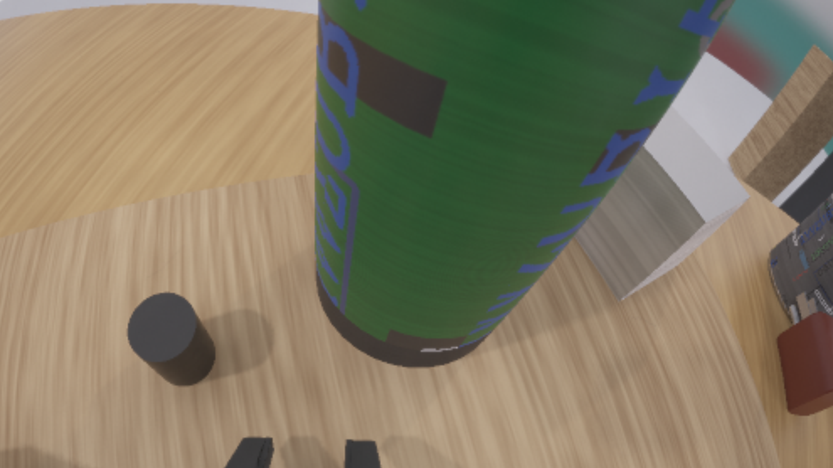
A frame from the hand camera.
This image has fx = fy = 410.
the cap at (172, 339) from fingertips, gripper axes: 35 millimetres to the left, then 25 millimetres up, then 8 millimetres forward
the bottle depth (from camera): 41 millimetres
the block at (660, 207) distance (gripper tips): 131 millimetres
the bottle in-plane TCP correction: 29 millimetres to the right, then 77 millimetres up
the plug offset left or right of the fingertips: 232 millimetres to the right
